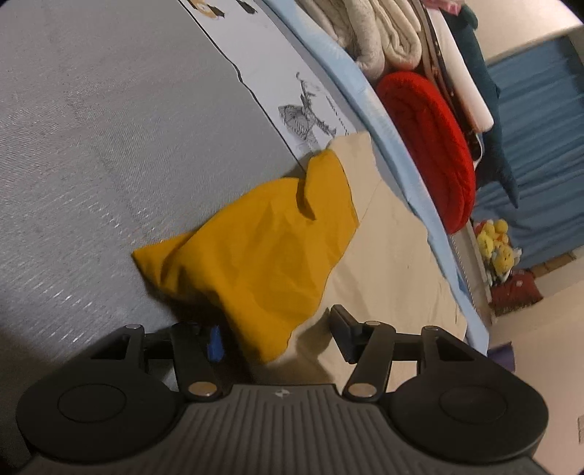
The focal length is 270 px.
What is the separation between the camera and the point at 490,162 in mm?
802

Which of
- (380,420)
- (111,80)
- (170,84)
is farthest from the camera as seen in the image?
(170,84)

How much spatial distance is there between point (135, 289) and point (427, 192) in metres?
0.86

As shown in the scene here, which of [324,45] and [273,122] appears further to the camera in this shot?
[324,45]

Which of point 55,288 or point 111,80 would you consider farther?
point 111,80

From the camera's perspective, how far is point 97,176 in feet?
0.39

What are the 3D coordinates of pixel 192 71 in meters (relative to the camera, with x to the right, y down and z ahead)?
(-0.087, -0.164, 0.207)

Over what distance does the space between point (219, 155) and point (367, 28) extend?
74.7cm

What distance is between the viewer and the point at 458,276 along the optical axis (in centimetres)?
101.1

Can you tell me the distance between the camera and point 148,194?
141mm

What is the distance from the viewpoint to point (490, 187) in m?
1.56

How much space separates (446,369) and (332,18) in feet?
3.07

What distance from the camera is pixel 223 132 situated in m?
0.21

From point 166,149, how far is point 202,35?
8.05 inches

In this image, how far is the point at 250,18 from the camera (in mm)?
373

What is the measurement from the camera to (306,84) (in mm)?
421

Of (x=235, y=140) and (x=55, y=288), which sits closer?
(x=55, y=288)

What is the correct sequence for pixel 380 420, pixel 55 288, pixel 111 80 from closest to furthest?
pixel 380 420 → pixel 55 288 → pixel 111 80

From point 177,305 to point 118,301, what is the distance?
0.105ft

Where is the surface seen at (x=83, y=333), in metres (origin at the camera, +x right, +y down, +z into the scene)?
(-0.090, 0.040, 0.090)

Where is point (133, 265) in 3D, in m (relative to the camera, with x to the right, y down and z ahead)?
(-0.077, 0.011, 0.123)

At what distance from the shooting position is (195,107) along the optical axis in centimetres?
19.5

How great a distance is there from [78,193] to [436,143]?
2.849 feet
